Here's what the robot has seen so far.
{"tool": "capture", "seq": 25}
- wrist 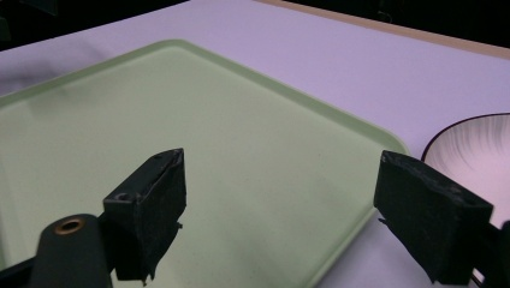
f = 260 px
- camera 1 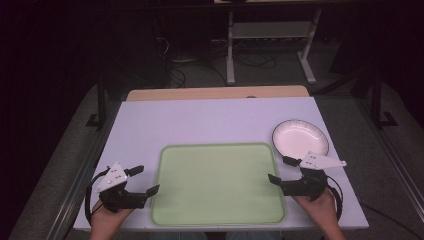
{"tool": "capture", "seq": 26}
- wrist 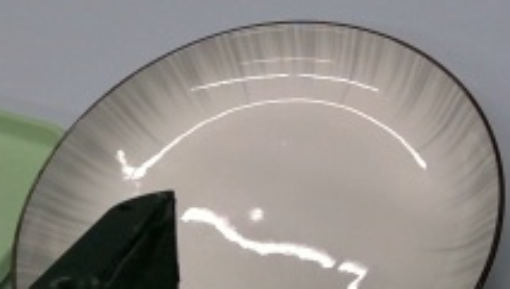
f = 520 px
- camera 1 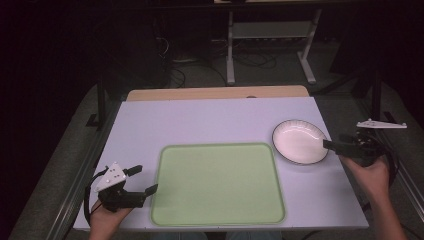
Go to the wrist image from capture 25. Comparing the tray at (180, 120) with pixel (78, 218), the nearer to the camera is pixel (78, 218).
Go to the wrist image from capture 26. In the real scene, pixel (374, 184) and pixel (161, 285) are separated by five inches, point to point.
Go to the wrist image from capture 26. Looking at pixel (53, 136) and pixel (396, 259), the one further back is pixel (53, 136).
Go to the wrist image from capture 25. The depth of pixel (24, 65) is sixteen inches.
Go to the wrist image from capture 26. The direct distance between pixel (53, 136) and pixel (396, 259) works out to seven inches.
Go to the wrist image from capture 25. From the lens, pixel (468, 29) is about forty-one inches away.
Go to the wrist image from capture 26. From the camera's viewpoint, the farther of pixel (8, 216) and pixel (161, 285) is pixel (8, 216).
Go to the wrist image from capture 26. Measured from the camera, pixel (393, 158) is eight inches away.
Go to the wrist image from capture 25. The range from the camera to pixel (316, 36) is fifteen inches.
